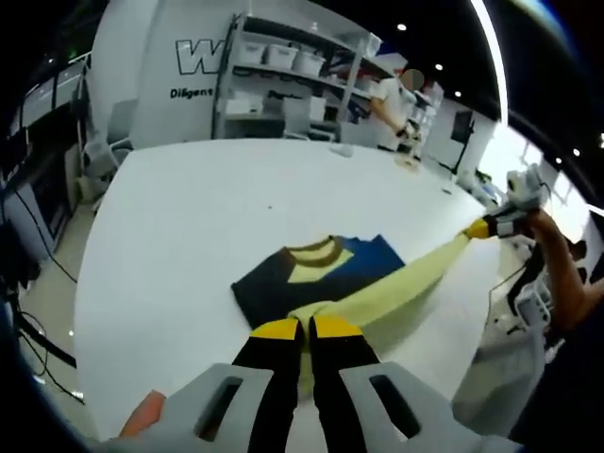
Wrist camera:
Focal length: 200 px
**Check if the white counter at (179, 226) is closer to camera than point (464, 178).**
Yes

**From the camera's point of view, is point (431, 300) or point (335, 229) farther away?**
Point (335, 229)

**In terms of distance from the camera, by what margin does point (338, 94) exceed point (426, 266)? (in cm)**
246.1 cm

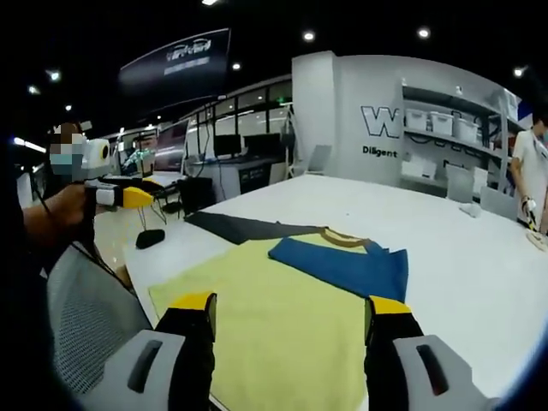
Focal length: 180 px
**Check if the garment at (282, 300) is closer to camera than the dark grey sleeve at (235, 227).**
Yes

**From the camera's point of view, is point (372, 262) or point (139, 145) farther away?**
Point (139, 145)

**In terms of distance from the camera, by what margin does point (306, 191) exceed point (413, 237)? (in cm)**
43.0 cm

